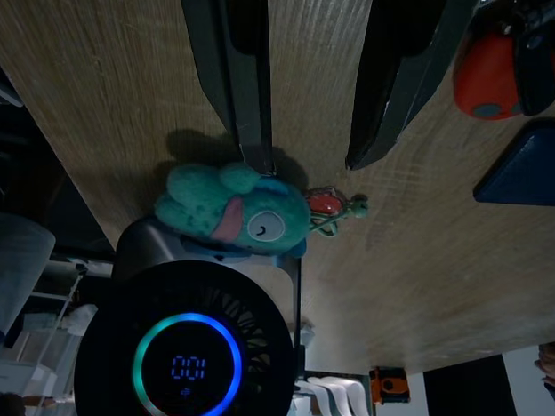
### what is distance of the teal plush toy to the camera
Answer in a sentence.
Seen from the camera, the teal plush toy lies at a depth of 0.22 metres.

